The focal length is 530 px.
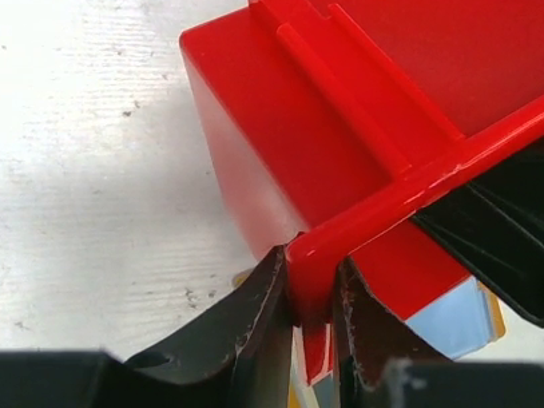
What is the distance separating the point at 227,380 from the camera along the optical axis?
0.064 metres

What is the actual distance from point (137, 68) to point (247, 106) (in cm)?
14.0

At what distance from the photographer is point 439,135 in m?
0.124

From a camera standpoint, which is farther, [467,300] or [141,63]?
[467,300]

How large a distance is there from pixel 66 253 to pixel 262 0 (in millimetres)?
169

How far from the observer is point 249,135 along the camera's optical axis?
0.138 m

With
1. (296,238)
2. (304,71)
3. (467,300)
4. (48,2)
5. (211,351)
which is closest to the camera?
(211,351)

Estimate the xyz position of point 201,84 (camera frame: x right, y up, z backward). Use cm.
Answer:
(-2.0, 3.4, -15.5)

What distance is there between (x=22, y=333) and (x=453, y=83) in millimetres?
229

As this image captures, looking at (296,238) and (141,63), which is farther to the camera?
(141,63)

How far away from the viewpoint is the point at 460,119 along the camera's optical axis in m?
0.132

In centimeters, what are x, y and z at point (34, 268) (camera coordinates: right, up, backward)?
(-11.1, -3.0, -26.0)

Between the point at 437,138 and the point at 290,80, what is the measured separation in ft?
0.143

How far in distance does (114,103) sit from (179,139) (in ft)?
0.114

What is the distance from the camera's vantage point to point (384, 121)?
0.127m

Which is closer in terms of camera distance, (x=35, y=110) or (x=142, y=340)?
(x=35, y=110)

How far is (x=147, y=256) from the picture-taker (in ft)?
0.900

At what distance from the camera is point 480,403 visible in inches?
1.20

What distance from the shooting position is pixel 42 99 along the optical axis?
253mm

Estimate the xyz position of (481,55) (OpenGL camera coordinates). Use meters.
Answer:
(0.058, 0.041, -0.139)

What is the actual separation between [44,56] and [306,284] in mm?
192

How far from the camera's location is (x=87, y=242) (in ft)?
0.872

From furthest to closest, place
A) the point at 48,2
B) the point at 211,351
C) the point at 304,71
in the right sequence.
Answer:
1. the point at 48,2
2. the point at 304,71
3. the point at 211,351
